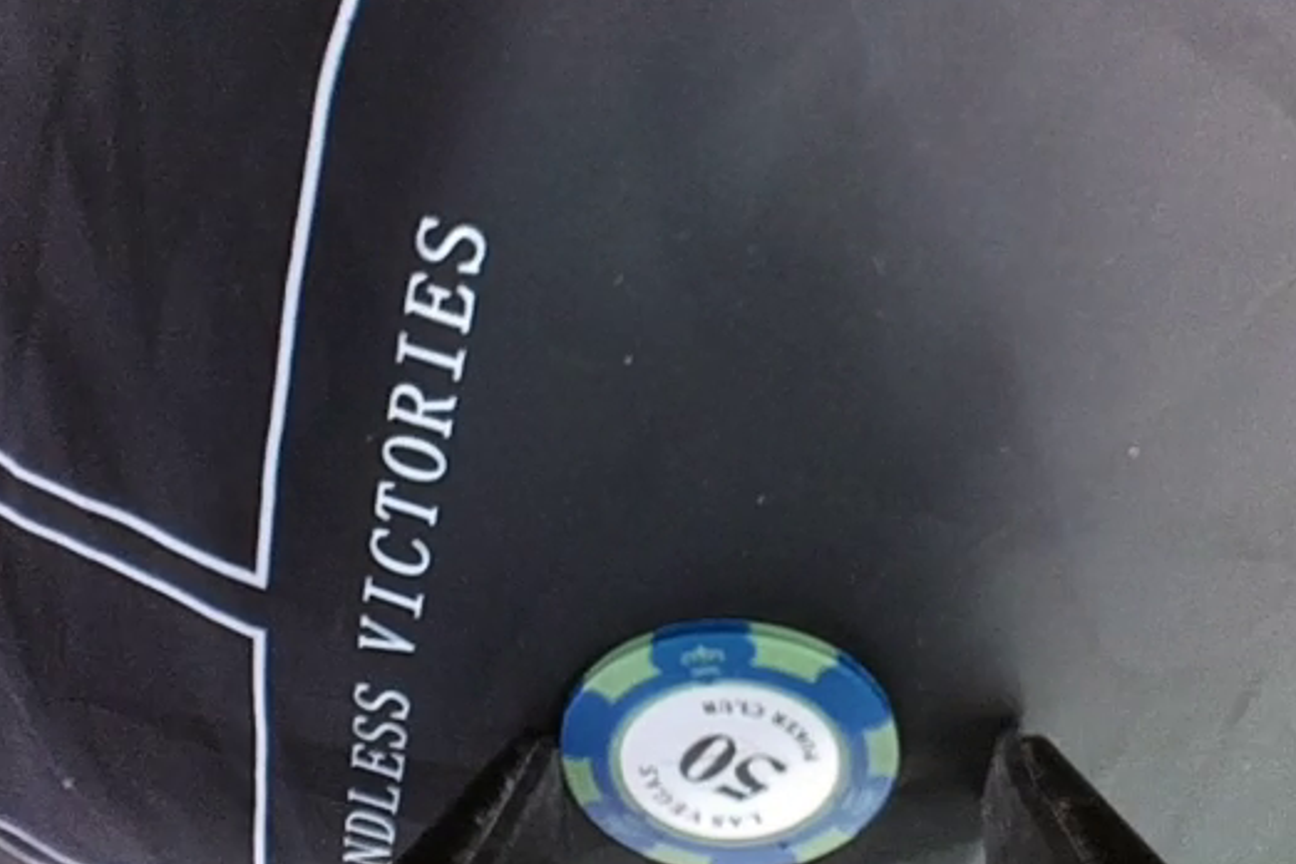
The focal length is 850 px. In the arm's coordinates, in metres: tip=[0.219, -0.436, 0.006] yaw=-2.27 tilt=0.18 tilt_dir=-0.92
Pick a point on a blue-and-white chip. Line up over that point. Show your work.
Blue-and-white chip: pixel (728, 746)
Spot straight below the gripper: (777, 777)
Gap right in the image ≈ -0.006 m
Gap up in the image ≈ 0.007 m
Image right, in the arm's axes = (cos(yaw), sin(yaw)) = (cos(-2.27), sin(-2.27)) = (-0.644, -0.765)
Image up, in the arm's axes = (-sin(yaw), cos(yaw)) = (0.765, -0.644)
Move = gap right × image right + gap up × image up = -0.006 × (-0.644, -0.765) + 0.007 × (0.765, -0.644) = (0.009, 0.000) m
New position = tip + move = (0.219, -0.436) + (0.009, 0.000) = (0.228, -0.436) m
Distance to move = √(0.009² + 0.000²) = 0.009 m
Lined up already (within 0.02 m)? 0.009 < 0.02, so yes
